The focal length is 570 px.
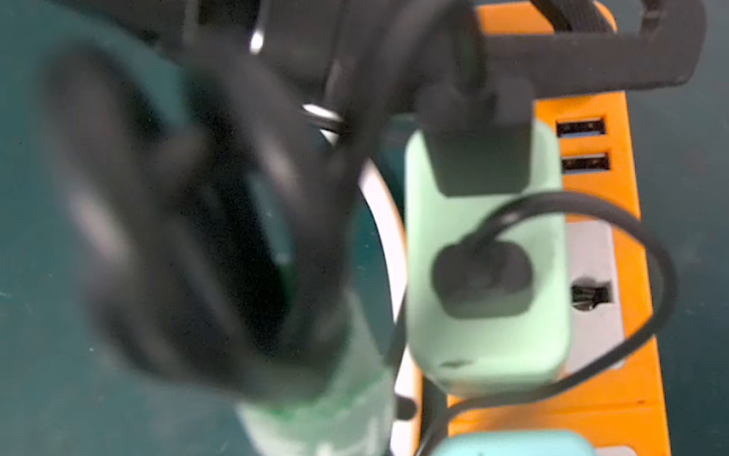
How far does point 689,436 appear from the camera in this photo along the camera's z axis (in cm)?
13.7

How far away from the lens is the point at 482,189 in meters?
0.085

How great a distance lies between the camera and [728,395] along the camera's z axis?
13.7 cm

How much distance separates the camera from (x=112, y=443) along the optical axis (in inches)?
7.40

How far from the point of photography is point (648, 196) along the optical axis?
0.163 m

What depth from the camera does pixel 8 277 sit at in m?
0.219
